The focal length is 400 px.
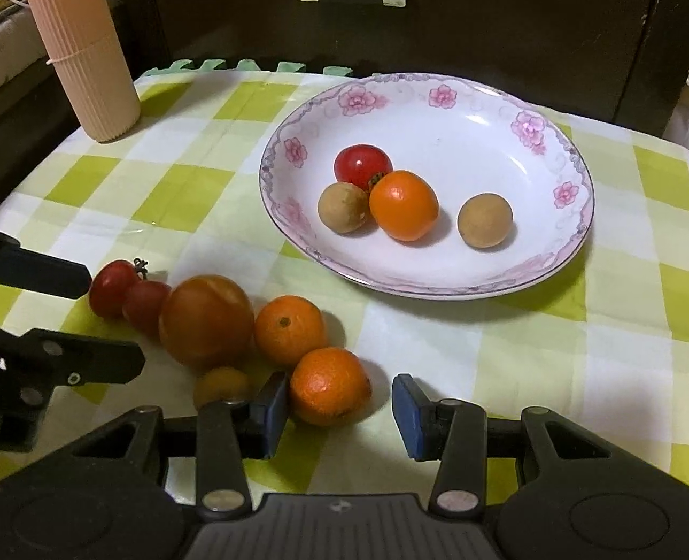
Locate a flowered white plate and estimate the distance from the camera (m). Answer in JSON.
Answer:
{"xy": [443, 85], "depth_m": 0.250}

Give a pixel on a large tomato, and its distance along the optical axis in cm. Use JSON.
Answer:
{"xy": [205, 320], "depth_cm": 15.5}

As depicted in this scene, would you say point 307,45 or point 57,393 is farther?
point 307,45

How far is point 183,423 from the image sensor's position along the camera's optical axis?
0.292 ft

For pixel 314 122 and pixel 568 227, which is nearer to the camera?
pixel 568 227

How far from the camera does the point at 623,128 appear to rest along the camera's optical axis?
0.823 ft

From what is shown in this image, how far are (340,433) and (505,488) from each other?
0.239ft

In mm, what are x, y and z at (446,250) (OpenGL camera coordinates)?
(52, 15, -200)

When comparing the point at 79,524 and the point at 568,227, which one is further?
the point at 568,227

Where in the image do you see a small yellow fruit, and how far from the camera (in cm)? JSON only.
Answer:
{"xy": [221, 384], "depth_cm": 15.3}

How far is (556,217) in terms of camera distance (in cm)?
19.1

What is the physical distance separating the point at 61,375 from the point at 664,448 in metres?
0.255

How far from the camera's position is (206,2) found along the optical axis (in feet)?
1.001

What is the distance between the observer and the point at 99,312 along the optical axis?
7.31 inches

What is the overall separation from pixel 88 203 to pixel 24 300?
3.44 inches

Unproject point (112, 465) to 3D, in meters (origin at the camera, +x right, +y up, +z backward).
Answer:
(-0.043, -0.034, -0.059)

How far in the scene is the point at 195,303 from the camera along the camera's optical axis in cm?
15.6

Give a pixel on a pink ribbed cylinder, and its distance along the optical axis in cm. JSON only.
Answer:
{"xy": [79, 42], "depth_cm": 20.9}

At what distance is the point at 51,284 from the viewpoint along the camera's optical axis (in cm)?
14.9

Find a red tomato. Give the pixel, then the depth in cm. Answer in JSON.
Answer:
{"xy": [361, 164], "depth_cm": 20.5}

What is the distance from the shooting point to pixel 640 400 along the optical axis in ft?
0.490

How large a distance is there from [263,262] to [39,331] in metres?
0.126
